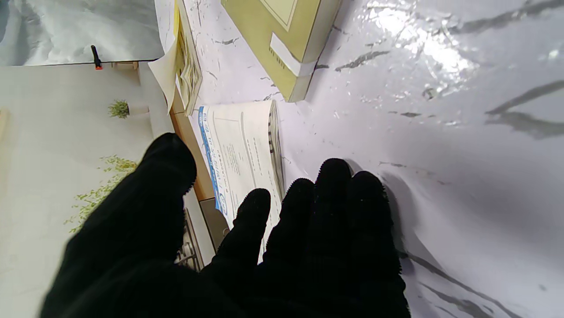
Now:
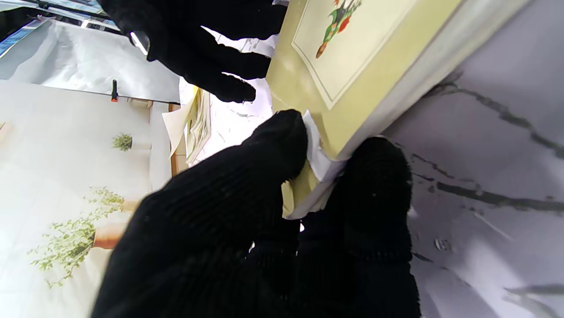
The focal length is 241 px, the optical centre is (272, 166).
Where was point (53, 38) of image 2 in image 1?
[17, 14]
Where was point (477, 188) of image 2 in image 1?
[459, 22]
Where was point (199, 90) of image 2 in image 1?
[180, 31]
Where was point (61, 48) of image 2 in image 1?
[29, 24]
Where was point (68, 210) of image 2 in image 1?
[87, 181]
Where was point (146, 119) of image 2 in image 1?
[135, 82]
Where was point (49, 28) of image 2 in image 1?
[8, 4]
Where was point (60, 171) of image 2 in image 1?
[68, 147]
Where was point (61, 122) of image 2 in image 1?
[54, 100]
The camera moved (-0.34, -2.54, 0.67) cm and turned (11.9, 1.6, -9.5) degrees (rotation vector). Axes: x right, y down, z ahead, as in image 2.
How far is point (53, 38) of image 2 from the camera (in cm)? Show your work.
Match in image 1: (17, 14)
Lens distortion: too large to triangulate
Depth by eye ≈ 218.6 cm
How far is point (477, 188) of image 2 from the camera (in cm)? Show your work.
Match in image 1: (459, 22)
Lens distortion: small
Without the rotation = (459, 22) rotated by (-11.9, -1.6, 9.5) degrees = (449, 113)
Disparity in y = 113 − 188 = -75 px
Pixels from centre = 113 − 166 = -53 px
Depth = (focal length × move down − pixels from centre × move ahead) ÷ disparity = (241 × (-2.54) − (-53) × 0.67) ÷ (-75) = (-612.14 − (-35.51)) ÷ (-75) = -576.63 ÷ (-75) = 7.7 cm
